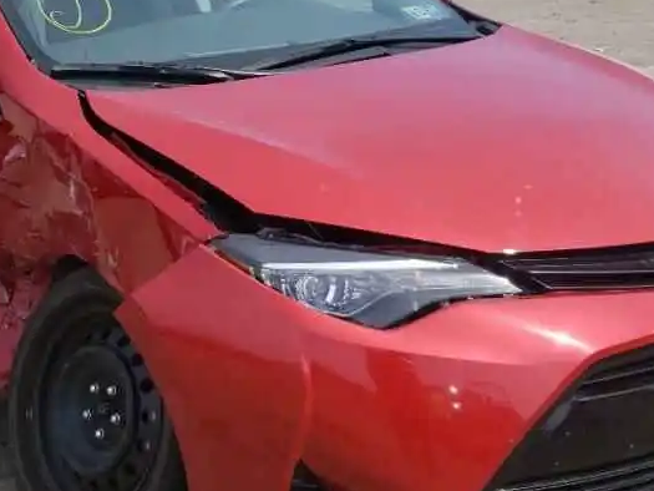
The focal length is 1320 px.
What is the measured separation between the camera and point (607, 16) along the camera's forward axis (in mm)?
18045

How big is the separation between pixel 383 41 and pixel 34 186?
3.49 ft

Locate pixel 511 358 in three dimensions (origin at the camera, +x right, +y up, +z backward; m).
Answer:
(0.33, -0.20, -2.38)

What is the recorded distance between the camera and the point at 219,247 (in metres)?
2.54

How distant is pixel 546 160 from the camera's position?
277cm

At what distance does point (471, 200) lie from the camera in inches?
102

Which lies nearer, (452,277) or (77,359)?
(452,277)

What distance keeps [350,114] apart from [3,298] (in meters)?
0.99

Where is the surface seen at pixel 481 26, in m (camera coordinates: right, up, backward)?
(0.45, 0.65, -3.92)

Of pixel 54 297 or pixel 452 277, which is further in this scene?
pixel 54 297

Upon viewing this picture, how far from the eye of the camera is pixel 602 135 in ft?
9.68

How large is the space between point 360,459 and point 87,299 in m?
0.77

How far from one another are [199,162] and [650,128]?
1.08 m

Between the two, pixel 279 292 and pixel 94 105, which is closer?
pixel 279 292

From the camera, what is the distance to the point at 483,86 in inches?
124

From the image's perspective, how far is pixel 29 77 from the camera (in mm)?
3072

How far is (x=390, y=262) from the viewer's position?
97.2 inches

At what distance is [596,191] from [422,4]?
4.75ft

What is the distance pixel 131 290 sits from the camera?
267cm

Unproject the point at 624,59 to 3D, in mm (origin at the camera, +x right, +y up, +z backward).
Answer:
(2678, 1688, -12131)

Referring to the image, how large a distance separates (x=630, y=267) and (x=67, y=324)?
4.02ft
